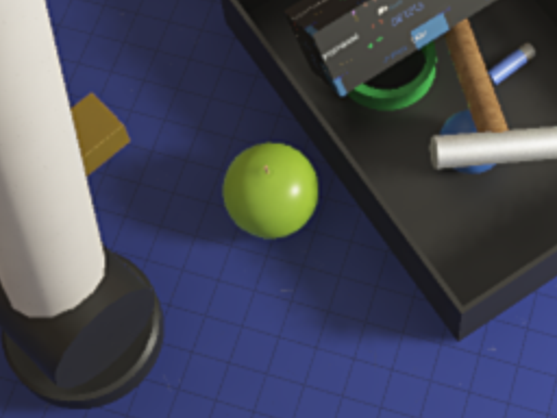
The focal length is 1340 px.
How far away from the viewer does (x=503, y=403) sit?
3.636 feet

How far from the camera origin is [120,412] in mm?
1132

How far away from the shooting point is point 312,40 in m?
1.14

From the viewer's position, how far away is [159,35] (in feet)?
4.17
